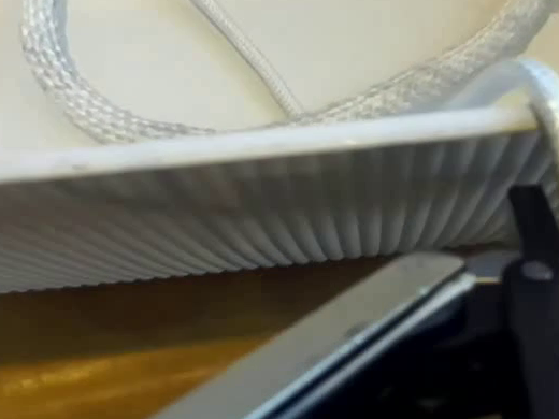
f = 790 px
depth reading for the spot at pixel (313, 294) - 30.2 cm.
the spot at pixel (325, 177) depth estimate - 16.1 cm.
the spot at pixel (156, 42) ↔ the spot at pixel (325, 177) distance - 19.0 cm.
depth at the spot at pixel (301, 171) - 15.5 cm.
